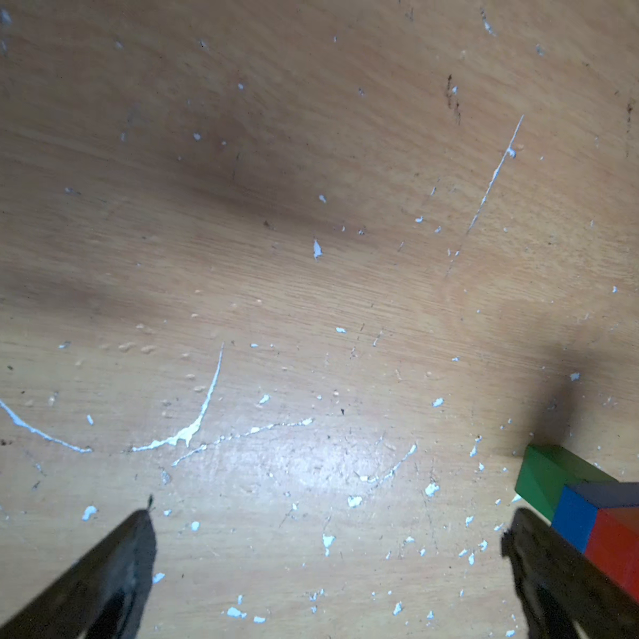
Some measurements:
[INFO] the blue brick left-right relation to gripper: right
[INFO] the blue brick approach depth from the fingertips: 64 mm
